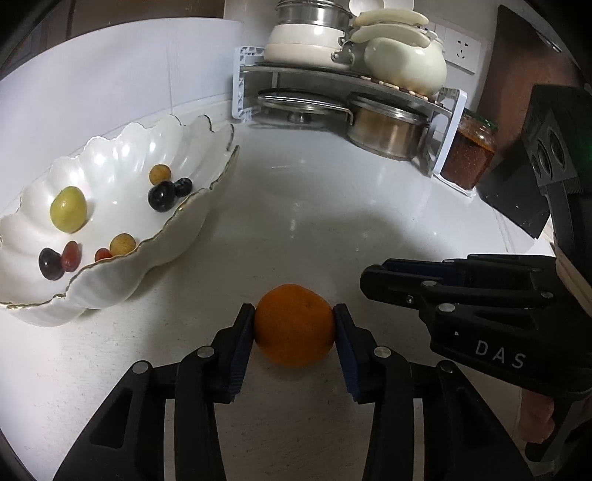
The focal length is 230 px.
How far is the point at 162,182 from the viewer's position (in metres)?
0.179

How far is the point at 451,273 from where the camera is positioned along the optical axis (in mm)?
113

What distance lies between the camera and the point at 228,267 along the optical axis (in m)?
0.167

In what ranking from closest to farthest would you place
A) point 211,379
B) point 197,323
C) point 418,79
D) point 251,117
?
point 211,379 < point 197,323 < point 418,79 < point 251,117

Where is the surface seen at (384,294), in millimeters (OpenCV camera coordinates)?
(50, 24, 116)

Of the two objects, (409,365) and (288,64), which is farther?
(288,64)

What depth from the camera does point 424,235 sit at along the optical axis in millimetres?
218

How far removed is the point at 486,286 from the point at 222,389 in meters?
0.146

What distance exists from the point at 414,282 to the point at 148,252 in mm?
135

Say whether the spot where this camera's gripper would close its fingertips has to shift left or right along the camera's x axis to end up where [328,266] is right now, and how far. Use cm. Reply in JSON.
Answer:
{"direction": "right", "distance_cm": 2.8}

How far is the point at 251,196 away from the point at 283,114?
37.9cm

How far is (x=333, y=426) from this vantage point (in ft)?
0.320

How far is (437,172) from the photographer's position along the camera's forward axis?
0.313 m

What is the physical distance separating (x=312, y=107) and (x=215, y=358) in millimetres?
401

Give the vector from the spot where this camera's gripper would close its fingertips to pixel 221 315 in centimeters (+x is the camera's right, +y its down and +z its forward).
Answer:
(-4.6, 0.7, 0.9)

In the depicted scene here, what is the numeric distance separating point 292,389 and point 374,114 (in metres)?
0.383

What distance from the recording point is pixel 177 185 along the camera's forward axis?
0.195 metres

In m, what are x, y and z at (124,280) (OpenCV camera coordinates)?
(-0.089, 0.015, 0.095)

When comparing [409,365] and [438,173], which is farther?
[438,173]

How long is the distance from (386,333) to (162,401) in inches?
5.39

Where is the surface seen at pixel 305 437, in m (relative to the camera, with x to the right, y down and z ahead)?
(0.006, 0.100, 0.092)

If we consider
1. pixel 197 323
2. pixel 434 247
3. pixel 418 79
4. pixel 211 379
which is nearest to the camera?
pixel 211 379

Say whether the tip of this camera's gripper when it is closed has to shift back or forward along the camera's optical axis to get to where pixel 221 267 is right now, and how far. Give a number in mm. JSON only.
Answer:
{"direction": "forward", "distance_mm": 35}

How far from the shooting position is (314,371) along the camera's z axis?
120 mm

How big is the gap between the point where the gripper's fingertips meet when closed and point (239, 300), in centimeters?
4.0

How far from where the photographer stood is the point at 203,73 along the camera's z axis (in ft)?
1.042

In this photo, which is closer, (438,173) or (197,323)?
(197,323)
